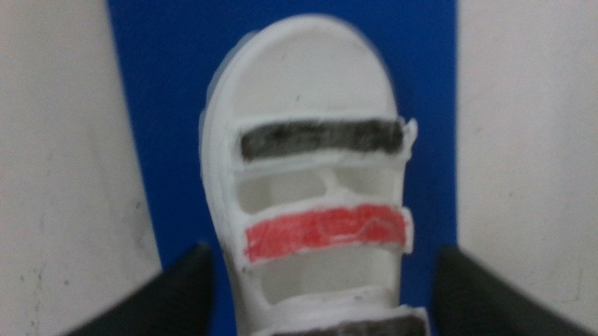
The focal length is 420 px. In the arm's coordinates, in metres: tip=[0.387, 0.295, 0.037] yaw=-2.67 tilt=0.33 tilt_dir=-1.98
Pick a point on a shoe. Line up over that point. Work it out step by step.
Shoe: pixel (308, 93)
Spot straight below the gripper: (318, 284)
Gap right in the image ≈ -0.001 m
Gap up in the image ≈ 0.053 m
Image right, in the arm's axes = (cos(yaw), sin(yaw)) = (cos(-2.67), sin(-2.67)) = (-0.891, -0.454)
Image up, in the arm's axes = (-sin(yaw), cos(yaw)) = (0.454, -0.891)
Move = gap right × image right + gap up × image up = -0.001 × (-0.891, -0.454) + 0.053 × (0.454, -0.891) = (0.025, -0.047) m
Target = tip + move = (0.387, 0.295) + (0.025, -0.047) = (0.412, 0.248) m
Length of the move = √(0.025² + (-0.047)²) = 0.053 m
Lined up before moving (within 0.02 m)? 0.053 ≥ 0.02, so no
